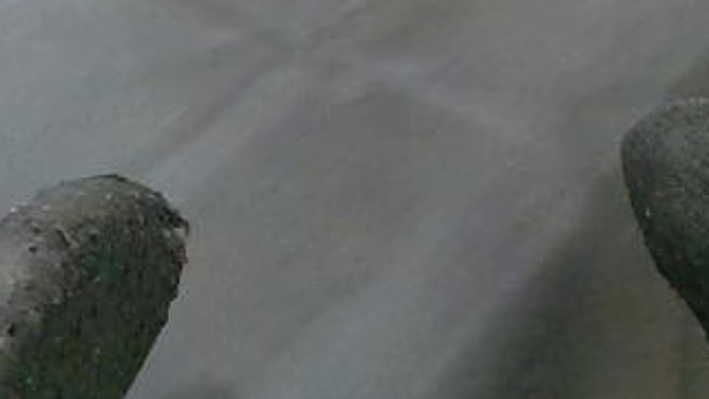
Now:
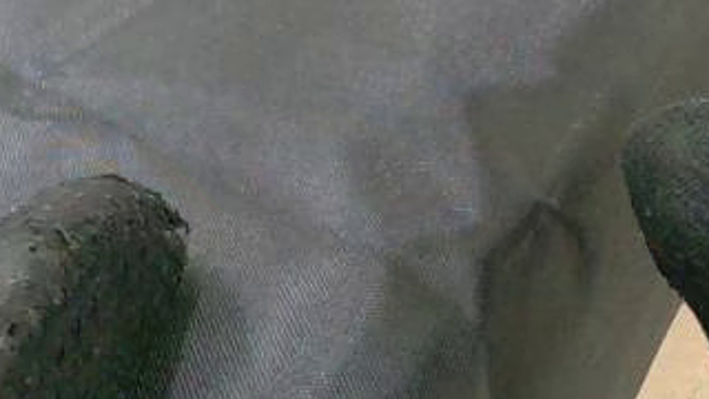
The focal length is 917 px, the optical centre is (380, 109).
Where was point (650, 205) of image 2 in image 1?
on the gripper
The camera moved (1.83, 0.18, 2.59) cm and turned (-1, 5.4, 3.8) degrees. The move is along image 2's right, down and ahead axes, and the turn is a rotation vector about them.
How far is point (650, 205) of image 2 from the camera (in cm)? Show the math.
Match in image 1: it moves with the camera, so can't triangulate
Depth: about 10.0 cm
